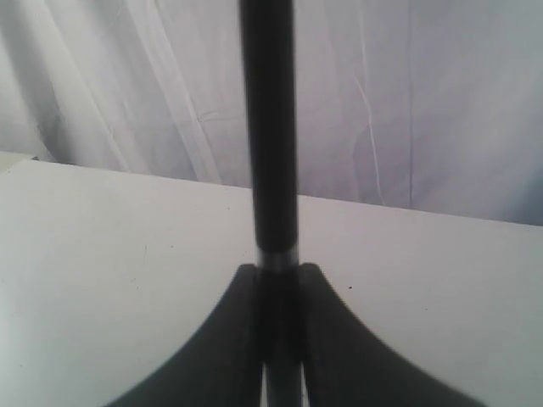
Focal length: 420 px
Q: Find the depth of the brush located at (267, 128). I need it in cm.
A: 8.4cm
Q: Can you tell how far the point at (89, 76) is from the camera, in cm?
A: 82.9cm
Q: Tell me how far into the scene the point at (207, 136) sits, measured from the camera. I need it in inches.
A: 29.9in
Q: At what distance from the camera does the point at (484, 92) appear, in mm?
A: 487mm
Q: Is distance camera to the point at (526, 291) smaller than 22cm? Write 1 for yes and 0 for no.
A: 0
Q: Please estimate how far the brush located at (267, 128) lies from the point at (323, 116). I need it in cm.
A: 54.7cm
